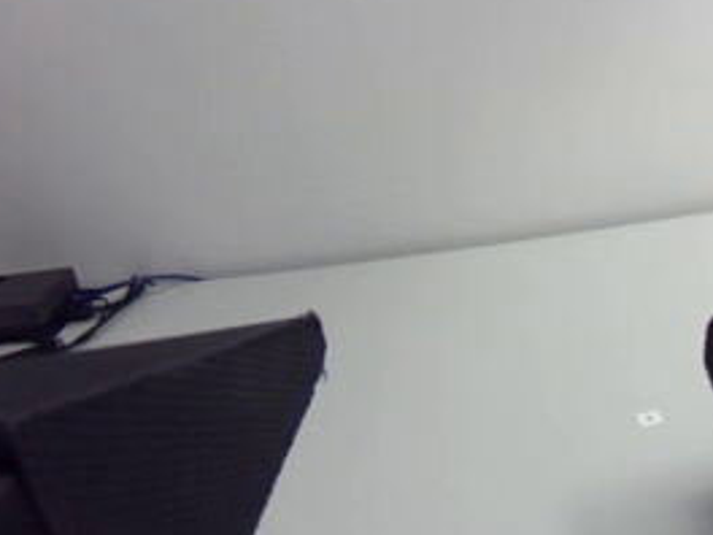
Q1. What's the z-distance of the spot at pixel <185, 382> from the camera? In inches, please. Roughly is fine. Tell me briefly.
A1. Estimated at 3 inches.

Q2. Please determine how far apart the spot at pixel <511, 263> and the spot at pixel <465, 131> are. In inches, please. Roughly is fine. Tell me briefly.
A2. Straight line: 7 inches.

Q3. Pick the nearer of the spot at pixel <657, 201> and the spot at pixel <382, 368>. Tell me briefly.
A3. That would be the spot at pixel <382, 368>.

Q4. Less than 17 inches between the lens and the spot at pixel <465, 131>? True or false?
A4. false

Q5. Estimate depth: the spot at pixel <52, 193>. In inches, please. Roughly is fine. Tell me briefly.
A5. Looks like 32 inches.

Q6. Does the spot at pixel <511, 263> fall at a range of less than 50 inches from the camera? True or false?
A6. true

